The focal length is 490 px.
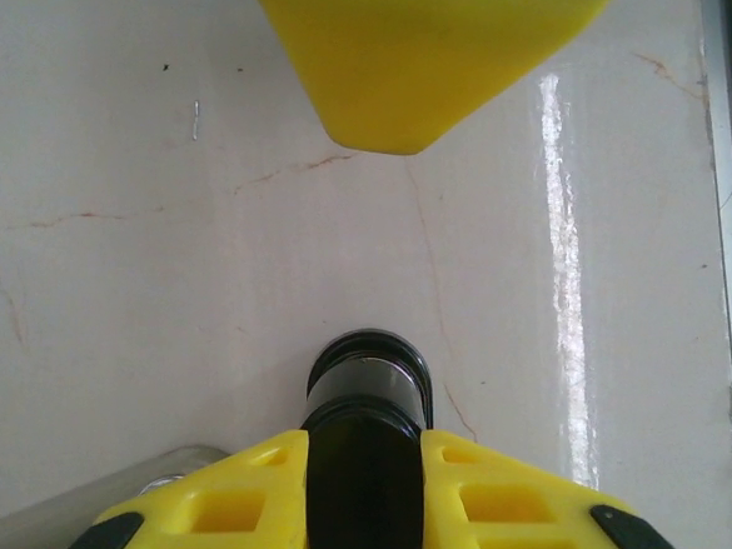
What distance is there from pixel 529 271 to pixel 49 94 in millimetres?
160

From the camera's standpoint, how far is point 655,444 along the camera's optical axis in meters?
0.148

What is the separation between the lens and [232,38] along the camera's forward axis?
0.152 m

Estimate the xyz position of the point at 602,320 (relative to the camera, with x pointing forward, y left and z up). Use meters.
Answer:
(0.149, -0.072, -0.014)

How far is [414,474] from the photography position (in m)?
0.090

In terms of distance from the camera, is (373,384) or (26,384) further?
(26,384)

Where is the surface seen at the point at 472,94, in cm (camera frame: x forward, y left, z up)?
(5.8, -1.3, 2.1)

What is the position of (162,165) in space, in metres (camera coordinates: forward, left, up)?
(0.152, 0.064, 0.034)

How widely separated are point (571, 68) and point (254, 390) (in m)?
0.139

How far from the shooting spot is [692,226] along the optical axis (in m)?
0.150

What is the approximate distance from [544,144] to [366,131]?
0.099m

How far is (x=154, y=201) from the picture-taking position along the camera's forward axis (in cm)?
15.1

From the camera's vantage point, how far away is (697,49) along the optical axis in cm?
15.1

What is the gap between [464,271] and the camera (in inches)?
5.90

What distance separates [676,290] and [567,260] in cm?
3.4

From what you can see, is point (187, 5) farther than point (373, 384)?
Yes

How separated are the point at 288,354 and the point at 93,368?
0.061 meters

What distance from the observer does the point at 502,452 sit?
0.486 feet

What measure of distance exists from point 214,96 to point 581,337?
0.442 feet

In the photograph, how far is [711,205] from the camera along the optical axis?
0.150 metres

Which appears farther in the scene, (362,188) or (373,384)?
(362,188)
